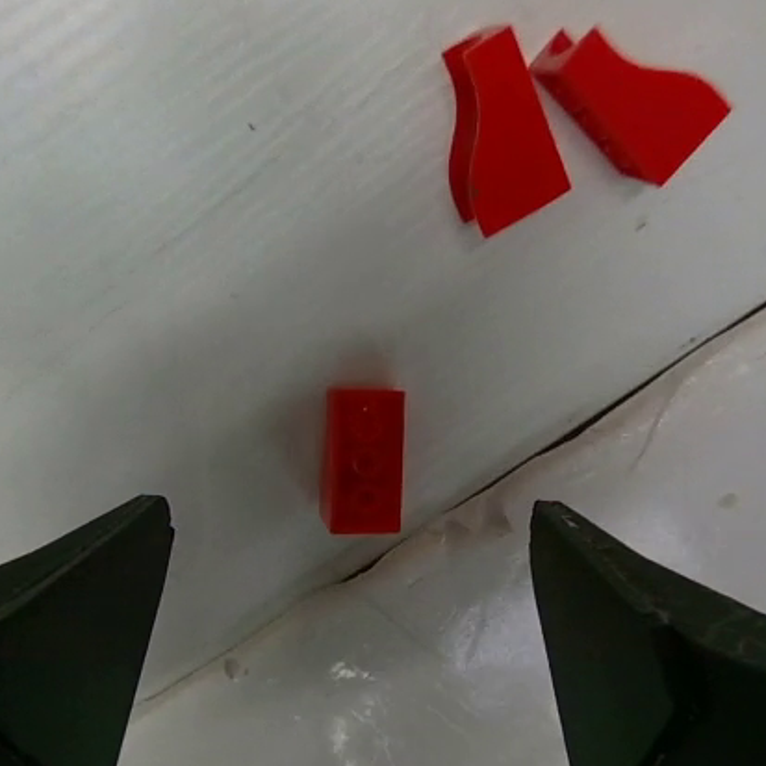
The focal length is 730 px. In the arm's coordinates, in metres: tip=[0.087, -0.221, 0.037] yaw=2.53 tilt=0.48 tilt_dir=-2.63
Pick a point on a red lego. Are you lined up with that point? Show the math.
Red lego: pixel (648, 115)
Spot straight below the gripper: (336, 487)
Offset right in the image: about 0.061 m
Offset up in the image: about 0.075 m
Image right, in the arm's axes = (cos(yaw), sin(yaw)) = (cos(2.53), sin(2.53)) = (-0.819, 0.574)
Image up, in the arm's axes = (-sin(yaw), cos(yaw)) = (-0.574, -0.819)
Move = offset right * image right + offset up * image up = 0.061 * (-0.819, 0.574) + 0.075 * (-0.574, -0.819) = (-0.093, -0.026) m
New position = tip + move = (0.087, -0.221) + (-0.093, -0.026) = (-0.006, -0.247) m
Length of the move = sqrt((-0.093)^2 + (-0.026)^2) = 0.097 m
Lined up (within 0.02 m)? 0.097 >= 0.02, so no
